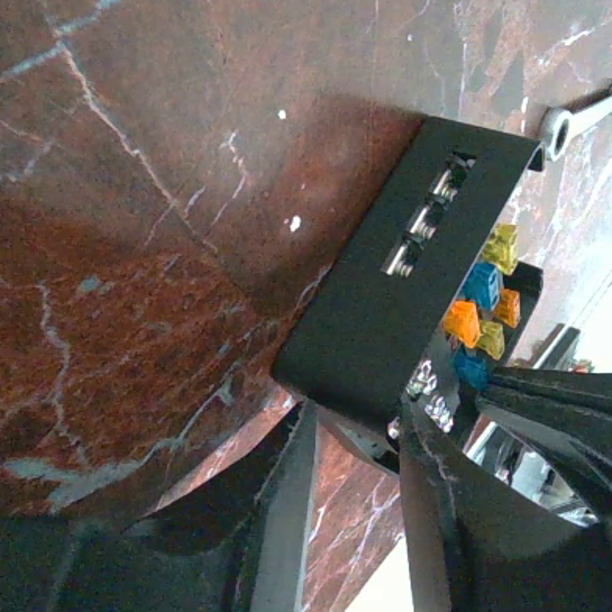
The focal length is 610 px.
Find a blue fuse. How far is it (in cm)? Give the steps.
Position in the image: (484, 281)
Opposite edges: (476, 301), (494, 266)
Span in pixels = sqrt((494 - 476)^2 + (301 - 266)^2) = 39 px
Physical span ≈ 1.1 cm
Distance = focal length * physical span / span in pixels = 610 * 1.1 / 39 = 17.2 cm
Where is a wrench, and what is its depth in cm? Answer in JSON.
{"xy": [564, 125], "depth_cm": 26.5}
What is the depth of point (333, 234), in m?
0.149
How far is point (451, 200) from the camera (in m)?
0.152
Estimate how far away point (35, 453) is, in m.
0.096
